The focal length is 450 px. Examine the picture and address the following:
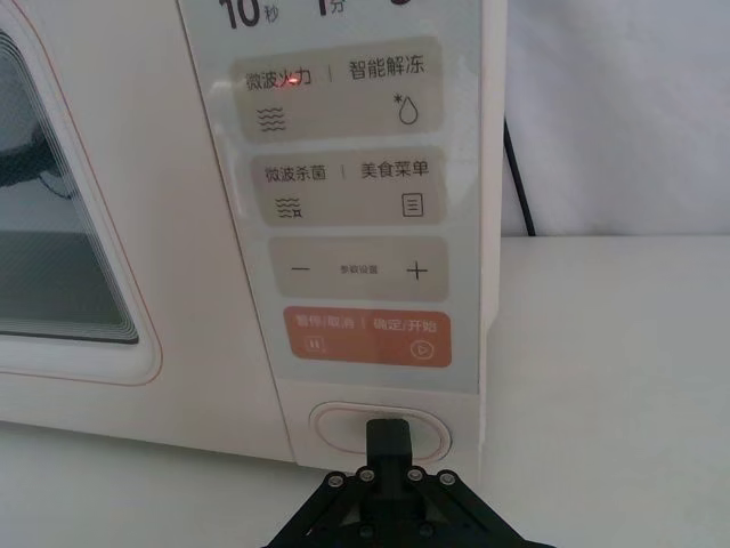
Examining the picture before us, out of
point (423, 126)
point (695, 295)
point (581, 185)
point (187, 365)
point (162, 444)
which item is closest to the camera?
point (423, 126)

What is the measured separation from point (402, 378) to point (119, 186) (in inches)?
4.64

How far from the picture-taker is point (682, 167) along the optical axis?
365mm

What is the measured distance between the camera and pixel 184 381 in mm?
191

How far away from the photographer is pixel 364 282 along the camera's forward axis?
0.474 feet

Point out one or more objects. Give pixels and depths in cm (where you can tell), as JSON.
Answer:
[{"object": "wide pill-shaped button", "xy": [339, 432], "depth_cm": 18.1}, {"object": "orange-red key", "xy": [367, 338], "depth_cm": 15.5}, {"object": "dark cord", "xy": [516, 171]}]

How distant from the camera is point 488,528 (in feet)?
0.39

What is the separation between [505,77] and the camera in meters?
0.38

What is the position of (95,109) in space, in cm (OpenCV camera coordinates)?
(-8.4, -5.3, 13.9)

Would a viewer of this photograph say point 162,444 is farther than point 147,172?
Yes

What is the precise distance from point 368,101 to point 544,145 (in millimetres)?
323

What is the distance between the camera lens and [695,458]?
0.659ft

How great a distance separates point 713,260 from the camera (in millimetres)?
345

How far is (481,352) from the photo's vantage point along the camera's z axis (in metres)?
0.15

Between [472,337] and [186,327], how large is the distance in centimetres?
10.9

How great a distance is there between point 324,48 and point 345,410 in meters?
0.13

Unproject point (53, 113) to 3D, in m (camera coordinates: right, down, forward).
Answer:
(-0.102, -0.053, 0.145)

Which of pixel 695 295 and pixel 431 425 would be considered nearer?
pixel 431 425
